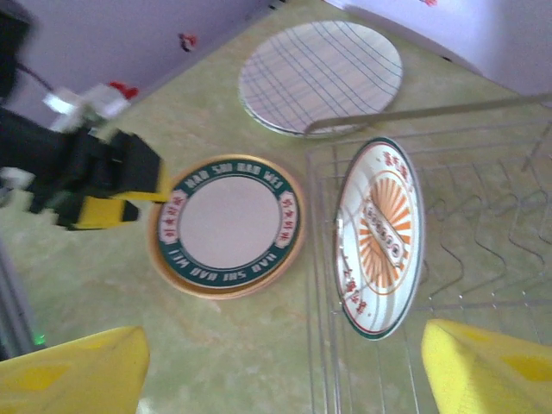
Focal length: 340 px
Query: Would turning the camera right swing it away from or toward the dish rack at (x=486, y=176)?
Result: Toward
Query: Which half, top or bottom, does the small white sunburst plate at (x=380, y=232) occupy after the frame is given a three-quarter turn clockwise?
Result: Top
